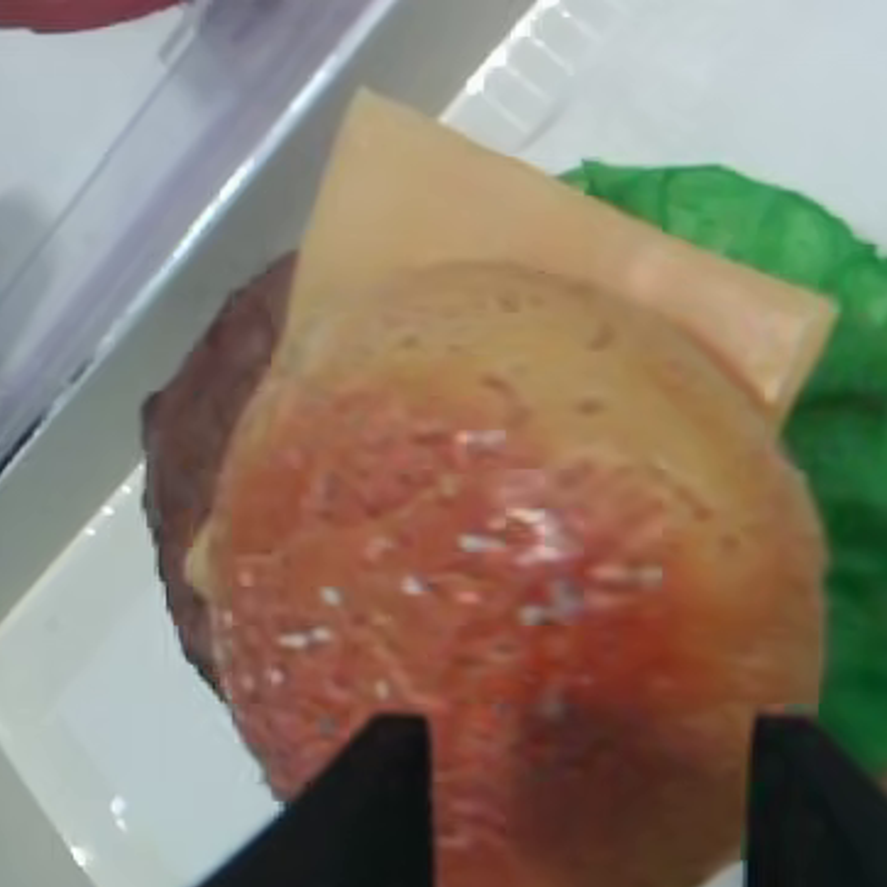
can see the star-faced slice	No.
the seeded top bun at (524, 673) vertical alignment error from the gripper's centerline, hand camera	Up 9 millimetres.
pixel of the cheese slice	(450, 206)
